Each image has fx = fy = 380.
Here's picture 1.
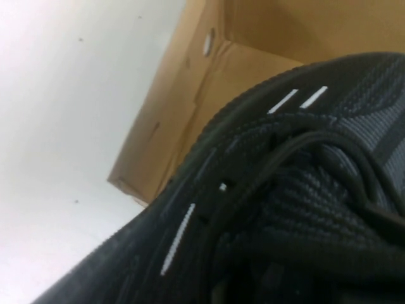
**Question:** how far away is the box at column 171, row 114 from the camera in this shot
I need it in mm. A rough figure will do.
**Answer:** Around 308 millimeters.

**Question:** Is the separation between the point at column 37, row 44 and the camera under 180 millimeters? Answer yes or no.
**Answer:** No.

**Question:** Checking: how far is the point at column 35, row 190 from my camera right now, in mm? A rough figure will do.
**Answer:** Around 394 millimeters.

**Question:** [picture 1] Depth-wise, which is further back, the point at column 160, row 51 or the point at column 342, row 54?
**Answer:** The point at column 160, row 51.

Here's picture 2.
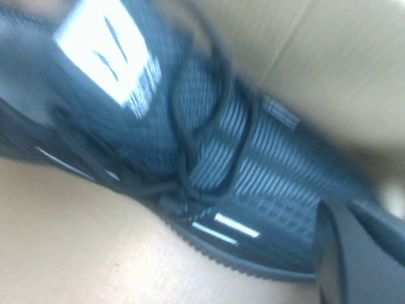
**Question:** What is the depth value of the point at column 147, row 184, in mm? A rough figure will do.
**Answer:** Around 222 millimeters.

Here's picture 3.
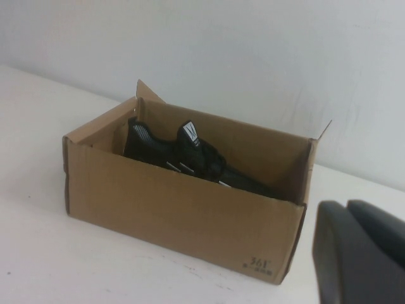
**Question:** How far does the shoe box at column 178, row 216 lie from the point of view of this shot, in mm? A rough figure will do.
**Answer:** Around 487 millimeters.

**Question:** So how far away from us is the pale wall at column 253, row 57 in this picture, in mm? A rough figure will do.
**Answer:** Around 798 millimeters.

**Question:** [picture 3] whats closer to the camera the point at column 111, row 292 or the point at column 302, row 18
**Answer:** The point at column 111, row 292.

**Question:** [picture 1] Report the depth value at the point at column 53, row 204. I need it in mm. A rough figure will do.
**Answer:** Around 389 millimeters.

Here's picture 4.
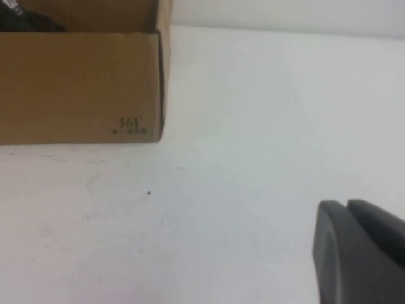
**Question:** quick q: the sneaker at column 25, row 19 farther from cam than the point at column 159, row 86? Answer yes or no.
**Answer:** Yes.

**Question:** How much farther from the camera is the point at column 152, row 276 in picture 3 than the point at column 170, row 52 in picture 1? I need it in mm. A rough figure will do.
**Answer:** 192 millimeters.

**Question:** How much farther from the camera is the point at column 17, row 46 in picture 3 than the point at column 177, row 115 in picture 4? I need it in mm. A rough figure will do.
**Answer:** 602 millimeters.

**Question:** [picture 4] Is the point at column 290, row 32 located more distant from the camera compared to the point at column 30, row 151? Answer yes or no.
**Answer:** Yes.

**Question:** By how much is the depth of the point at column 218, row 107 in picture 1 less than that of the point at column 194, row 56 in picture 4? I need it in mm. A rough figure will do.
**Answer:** 223 millimeters.

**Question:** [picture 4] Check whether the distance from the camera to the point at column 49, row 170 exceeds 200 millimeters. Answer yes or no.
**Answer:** Yes.

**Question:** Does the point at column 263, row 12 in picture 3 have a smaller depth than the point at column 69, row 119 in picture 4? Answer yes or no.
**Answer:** No.

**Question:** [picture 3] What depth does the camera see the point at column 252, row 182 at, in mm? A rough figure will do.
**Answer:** Around 626 millimeters.

